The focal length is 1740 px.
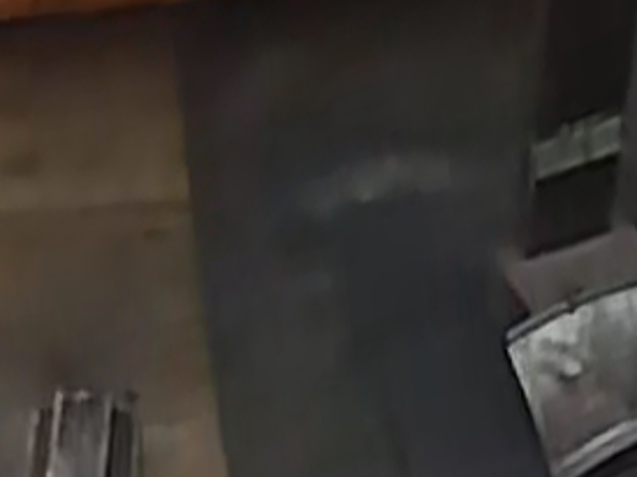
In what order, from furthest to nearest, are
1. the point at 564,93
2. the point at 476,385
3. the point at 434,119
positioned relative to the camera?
the point at 434,119 → the point at 476,385 → the point at 564,93

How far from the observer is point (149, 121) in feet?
2.563

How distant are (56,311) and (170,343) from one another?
0.052 metres

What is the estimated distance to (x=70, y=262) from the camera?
30.07 inches

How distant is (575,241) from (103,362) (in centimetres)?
19.6

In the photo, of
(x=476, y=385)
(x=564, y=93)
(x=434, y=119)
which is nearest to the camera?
(x=564, y=93)

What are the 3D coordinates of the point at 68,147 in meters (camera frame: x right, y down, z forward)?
(-0.114, -0.042, 0.796)

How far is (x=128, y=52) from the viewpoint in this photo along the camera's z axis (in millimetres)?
831

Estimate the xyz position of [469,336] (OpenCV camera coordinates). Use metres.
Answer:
(0.062, 0.040, 0.709)

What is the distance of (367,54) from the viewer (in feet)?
2.609

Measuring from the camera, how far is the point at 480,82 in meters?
0.776

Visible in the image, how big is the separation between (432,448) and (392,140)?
16.1 centimetres

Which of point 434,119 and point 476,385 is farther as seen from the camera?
point 434,119

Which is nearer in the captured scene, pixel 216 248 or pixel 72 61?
pixel 216 248

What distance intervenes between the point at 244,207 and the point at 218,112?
0.044m

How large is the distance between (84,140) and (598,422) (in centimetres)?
28.0

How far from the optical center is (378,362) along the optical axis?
2.293ft

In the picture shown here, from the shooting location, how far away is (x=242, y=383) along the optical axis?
676 mm

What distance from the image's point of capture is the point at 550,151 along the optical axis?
63.7cm

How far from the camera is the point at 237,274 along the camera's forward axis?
2.342 ft

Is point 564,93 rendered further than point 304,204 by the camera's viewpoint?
No

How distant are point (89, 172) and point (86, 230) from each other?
28 millimetres

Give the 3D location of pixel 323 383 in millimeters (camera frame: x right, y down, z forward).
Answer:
(2, 57, 688)
